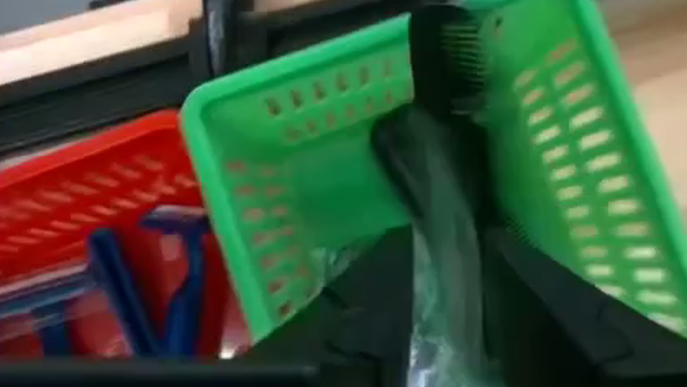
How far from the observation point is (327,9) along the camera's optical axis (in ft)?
0.60

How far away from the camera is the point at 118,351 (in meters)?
0.19

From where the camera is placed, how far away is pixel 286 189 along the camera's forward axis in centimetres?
18.7

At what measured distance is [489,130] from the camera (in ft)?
0.60

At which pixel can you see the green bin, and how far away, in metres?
(364, 97), 0.167 metres

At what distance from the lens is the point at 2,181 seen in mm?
146

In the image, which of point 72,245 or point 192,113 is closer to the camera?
point 192,113

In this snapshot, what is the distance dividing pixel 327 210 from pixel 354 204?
1.0 cm

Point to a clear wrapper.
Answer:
(438,163)

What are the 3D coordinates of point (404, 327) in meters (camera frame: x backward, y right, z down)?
(-0.074, 0.009, 0.018)

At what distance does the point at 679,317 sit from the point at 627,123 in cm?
5.8

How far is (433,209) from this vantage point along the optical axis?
0.17 m

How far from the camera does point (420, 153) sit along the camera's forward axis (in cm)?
17.4

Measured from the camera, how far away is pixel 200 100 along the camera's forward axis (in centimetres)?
14.0

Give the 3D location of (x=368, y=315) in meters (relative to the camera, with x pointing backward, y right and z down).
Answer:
(-0.070, 0.003, 0.016)

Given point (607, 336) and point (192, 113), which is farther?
point (192, 113)

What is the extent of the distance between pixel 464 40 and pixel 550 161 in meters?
0.06

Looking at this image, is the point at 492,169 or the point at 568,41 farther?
the point at 492,169

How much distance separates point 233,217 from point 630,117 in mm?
107
